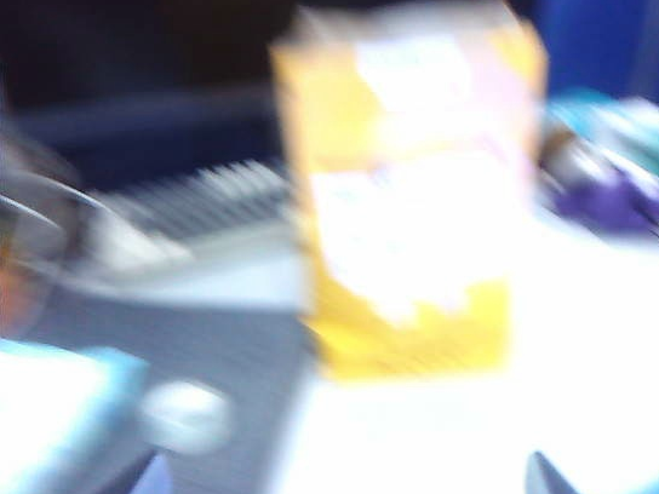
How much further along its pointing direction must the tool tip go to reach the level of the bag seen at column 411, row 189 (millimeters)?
About 253mm.
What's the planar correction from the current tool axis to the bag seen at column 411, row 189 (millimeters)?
Right 16mm, then down 61mm.
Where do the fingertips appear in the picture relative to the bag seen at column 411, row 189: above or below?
Below.
